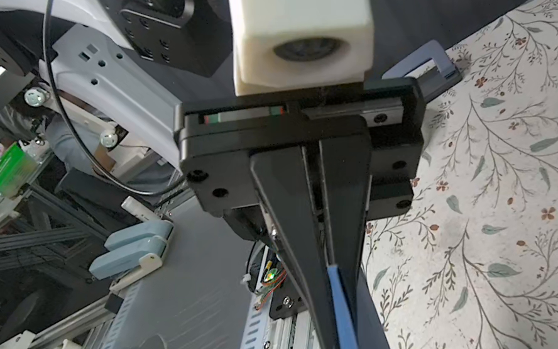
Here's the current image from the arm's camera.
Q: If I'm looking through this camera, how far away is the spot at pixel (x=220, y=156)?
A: ~6.7 inches
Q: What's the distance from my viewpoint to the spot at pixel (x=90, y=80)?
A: ~17.9 inches
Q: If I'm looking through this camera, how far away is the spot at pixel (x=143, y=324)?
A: ~30.6 inches
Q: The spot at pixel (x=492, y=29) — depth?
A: ~22.9 inches
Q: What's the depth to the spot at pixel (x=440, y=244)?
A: ~16.2 inches
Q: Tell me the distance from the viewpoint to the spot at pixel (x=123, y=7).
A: ~11.3 inches
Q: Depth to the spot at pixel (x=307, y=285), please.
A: ~5.9 inches
